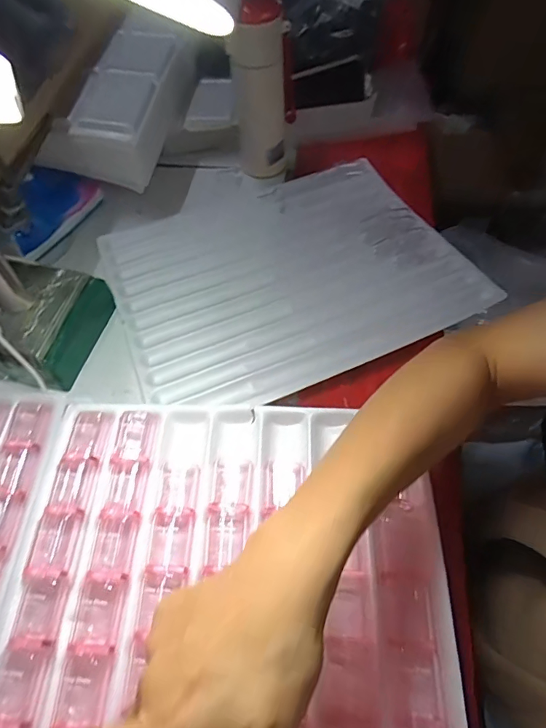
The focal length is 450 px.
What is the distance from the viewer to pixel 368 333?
48.1cm

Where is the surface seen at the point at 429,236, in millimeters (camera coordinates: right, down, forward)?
(190, -156, 546)

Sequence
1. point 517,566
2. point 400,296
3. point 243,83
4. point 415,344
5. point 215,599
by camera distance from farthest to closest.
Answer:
point 243,83 > point 400,296 > point 415,344 > point 517,566 > point 215,599

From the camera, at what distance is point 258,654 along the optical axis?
0.189 meters

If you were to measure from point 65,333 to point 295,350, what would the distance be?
242 millimetres

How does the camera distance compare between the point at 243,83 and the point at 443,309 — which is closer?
the point at 443,309

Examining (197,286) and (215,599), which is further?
(197,286)

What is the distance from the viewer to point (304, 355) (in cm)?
46.9

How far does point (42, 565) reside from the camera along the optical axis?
321 millimetres

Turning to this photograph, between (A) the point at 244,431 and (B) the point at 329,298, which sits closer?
(A) the point at 244,431

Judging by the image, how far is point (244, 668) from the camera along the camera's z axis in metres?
0.186

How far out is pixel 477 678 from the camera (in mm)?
356

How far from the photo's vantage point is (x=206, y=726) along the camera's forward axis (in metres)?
0.178

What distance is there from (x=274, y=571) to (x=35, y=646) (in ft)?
0.670

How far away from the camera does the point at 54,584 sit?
315 millimetres

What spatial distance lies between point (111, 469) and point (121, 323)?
0.208 metres

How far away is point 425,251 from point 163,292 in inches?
12.47

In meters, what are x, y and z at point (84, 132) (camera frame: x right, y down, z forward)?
(-0.222, -0.273, 0.527)

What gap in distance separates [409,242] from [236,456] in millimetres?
340

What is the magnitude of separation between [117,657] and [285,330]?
0.324 m

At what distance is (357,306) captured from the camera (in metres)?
0.504

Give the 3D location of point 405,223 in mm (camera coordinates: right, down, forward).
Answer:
(165, -176, 558)

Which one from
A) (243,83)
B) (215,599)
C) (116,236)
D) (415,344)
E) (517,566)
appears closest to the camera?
(215,599)
